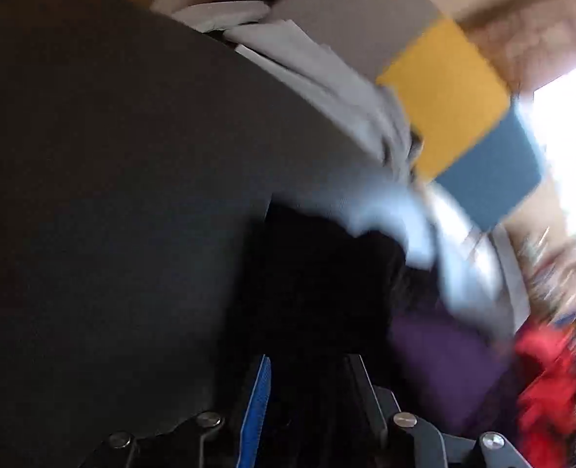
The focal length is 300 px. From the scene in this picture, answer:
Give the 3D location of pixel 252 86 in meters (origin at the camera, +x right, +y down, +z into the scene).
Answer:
(-0.042, -0.173, 0.322)

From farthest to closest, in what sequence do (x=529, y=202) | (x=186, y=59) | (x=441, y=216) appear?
(x=529, y=202), (x=441, y=216), (x=186, y=59)

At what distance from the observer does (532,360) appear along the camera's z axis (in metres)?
0.450

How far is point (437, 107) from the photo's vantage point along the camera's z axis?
2.610ft

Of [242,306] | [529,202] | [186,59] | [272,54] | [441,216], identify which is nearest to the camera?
[242,306]

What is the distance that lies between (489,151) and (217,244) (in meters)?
1.035

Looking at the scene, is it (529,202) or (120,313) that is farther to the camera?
(529,202)

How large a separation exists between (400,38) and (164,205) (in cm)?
85.7

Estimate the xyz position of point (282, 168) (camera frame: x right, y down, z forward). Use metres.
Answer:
(-0.005, -0.057, 0.262)

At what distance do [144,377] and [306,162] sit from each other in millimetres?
237

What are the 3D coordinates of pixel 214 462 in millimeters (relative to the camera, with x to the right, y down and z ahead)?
(-20, 57, 59)

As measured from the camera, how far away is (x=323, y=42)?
0.744 metres

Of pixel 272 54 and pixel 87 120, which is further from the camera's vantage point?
pixel 272 54

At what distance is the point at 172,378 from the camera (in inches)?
4.74

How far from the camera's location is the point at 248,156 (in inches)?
9.60

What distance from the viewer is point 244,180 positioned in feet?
0.736

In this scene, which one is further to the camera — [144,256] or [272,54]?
[272,54]

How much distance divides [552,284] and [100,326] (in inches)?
67.97

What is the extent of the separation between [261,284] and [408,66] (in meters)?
0.855

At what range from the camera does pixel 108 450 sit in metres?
0.055

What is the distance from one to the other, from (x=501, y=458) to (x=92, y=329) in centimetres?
15.8

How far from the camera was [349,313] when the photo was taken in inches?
6.80

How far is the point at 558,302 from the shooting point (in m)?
1.034
